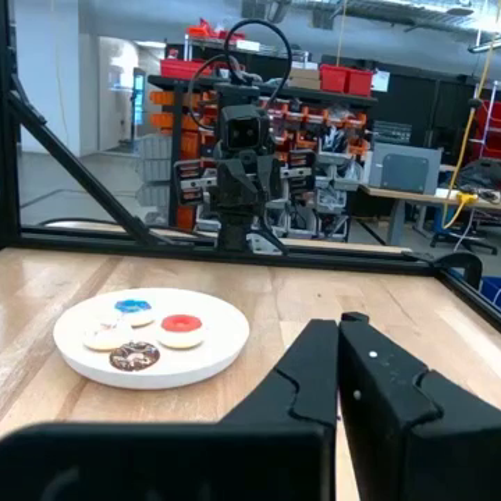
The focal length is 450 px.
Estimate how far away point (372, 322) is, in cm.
58.0
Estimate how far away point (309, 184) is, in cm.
64.6
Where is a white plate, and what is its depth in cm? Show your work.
Pixel: (185, 366)
Edges: (54, 338), (247, 338)
Span in pixels = 247 - 54 = 193 px
Real span ~ 18.5 cm
Depth = focal length * real span / span in pixels = 450 * 18.5 / 193 = 43.1 cm
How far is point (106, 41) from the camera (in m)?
4.32
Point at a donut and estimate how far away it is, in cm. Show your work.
Pixel: (132, 356)
Edges: (109, 356), (159, 356)
Span in pixels = 159 - 109 = 50 px
Real span ~ 4.4 cm
Depth = focal length * real span / span in pixels = 450 * 4.4 / 50 = 39.6 cm
